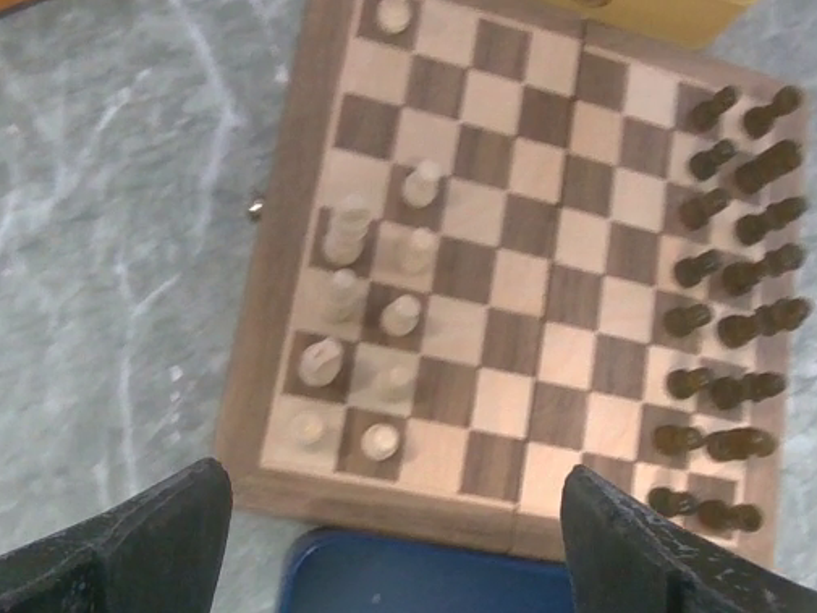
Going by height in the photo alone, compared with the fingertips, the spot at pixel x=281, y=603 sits lower.
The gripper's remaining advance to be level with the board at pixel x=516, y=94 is 26.9 centimetres.
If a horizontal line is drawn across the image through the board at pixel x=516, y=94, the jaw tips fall below it.
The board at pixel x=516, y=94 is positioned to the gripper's right.
